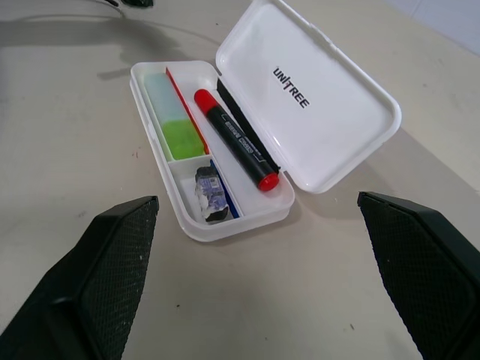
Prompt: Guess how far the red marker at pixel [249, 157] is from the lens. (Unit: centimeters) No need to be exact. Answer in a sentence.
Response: It's roughly 23 centimeters from the lens.

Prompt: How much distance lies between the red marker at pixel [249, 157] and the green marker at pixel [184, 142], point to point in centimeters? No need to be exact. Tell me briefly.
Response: approx 5 centimeters

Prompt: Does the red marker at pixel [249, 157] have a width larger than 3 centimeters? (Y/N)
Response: N

